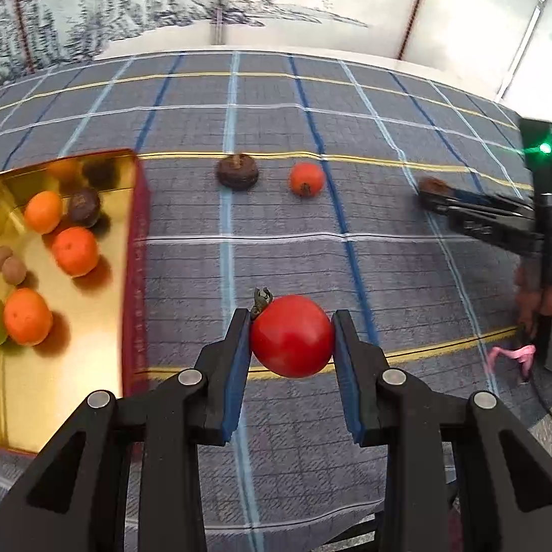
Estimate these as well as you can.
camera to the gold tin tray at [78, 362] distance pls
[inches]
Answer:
Depth: 6.7 inches.
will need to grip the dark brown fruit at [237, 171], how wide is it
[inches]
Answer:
Probably around 1.5 inches.
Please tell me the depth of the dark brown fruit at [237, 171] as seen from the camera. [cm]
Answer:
Depth: 27.2 centimetres.
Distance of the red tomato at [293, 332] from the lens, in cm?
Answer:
Its depth is about 10.0 centimetres.
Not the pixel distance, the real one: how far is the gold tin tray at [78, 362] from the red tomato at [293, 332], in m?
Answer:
0.178 metres
